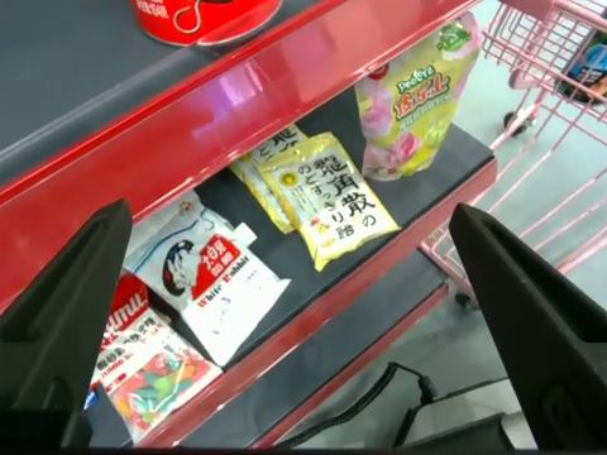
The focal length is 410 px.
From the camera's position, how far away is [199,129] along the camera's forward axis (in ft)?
0.56

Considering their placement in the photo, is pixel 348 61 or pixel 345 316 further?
pixel 345 316

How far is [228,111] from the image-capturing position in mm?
176

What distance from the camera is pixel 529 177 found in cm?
126.2

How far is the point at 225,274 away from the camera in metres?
0.53

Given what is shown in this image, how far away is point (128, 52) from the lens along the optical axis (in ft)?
0.55

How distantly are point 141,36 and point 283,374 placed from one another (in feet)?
2.68

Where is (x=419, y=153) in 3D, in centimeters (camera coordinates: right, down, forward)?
(16.4, -10.5, 61.8)

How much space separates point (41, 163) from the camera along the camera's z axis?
145 millimetres

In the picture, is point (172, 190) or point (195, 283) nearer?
point (172, 190)

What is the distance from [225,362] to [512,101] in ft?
4.26

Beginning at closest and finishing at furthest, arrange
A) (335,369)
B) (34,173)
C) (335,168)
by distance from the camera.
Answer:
(34,173) → (335,168) → (335,369)

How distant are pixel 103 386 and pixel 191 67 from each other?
18.34 inches

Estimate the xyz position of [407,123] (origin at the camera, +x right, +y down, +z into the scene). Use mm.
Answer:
(136, -137, 567)

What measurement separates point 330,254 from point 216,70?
419 millimetres

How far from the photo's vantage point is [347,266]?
57.4 centimetres

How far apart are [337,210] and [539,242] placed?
2.671 ft

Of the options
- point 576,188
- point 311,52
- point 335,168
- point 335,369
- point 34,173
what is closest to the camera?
point 34,173

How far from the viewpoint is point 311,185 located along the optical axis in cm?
60.6

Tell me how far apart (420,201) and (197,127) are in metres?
0.51

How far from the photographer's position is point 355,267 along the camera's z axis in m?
0.58

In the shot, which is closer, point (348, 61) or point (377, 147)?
point (348, 61)

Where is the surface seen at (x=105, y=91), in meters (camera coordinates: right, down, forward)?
(-0.077, -0.053, 0.157)
